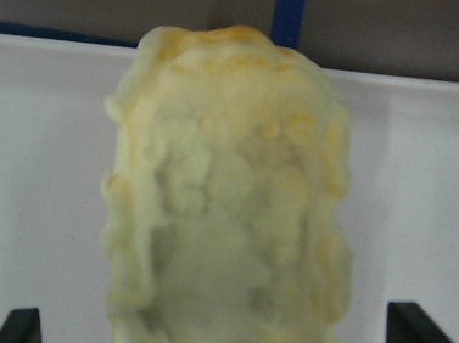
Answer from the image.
The left-right offset of the bread @ [222, 223] with respect to the end effector is 0.002 meters right.
Seen from the hand camera, aiming at the bread @ [222, 223] calls for a shift up.
The camera sees the bread @ [222, 223] at a depth of 0.147 meters.
